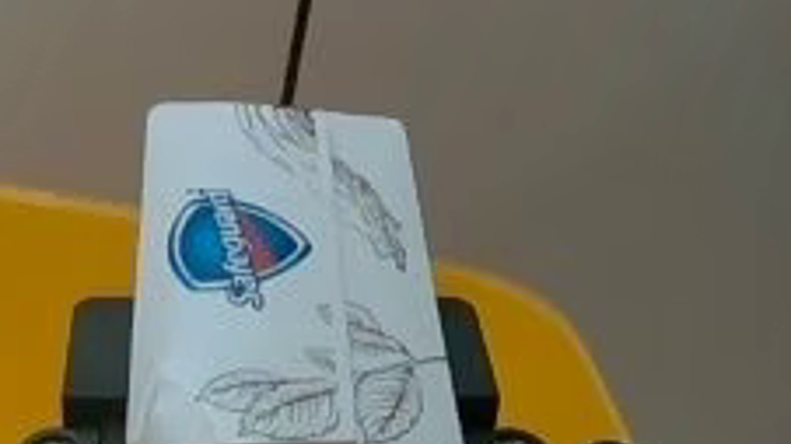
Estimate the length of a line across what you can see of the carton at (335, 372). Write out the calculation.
Physical span ≈ 3.4 cm
Edges: (131, 372), (449, 372)
Span in the image = 449 - 131 = 318 px
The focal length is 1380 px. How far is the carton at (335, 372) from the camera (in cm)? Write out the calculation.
Depth = focal length × physical span / span in the image = 1380 × 3.4 / 318 = 14.8 cm
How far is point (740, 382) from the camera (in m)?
0.49
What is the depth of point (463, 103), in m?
0.45
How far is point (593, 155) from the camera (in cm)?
45.7
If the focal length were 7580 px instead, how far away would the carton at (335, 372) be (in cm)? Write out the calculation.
Depth = focal length × physical span / span in the image = 7580 × 3.4 / 318 = 81.0 cm
